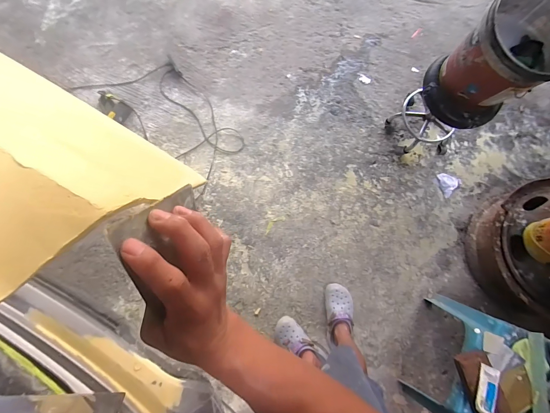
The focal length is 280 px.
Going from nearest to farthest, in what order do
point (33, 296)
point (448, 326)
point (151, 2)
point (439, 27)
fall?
point (33, 296)
point (448, 326)
point (439, 27)
point (151, 2)

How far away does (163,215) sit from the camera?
237 millimetres

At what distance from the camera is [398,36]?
1.487 meters

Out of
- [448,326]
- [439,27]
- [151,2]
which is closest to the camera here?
[448,326]

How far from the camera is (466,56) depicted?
839 millimetres

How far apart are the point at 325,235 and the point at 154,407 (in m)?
0.947

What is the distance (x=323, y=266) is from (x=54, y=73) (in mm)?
1911

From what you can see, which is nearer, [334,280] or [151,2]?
[334,280]

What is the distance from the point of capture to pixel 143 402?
713 millimetres

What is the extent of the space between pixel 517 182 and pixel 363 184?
29.16 inches

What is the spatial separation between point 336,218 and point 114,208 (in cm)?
127.4

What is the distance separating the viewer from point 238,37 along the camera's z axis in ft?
5.210

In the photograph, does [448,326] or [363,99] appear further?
[363,99]

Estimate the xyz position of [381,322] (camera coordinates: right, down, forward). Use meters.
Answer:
(0.514, 0.558, 1.350)

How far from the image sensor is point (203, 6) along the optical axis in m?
1.623

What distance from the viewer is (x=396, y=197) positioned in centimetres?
140.2

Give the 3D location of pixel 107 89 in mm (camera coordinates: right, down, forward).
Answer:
(-916, -645, 1593)

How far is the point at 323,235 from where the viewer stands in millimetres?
1412

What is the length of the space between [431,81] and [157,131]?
1.348m

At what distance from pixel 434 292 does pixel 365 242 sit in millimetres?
402

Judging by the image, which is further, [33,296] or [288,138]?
[288,138]

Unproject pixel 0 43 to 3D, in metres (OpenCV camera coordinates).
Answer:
(-1.673, -0.996, 1.795)

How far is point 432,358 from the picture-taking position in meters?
1.290
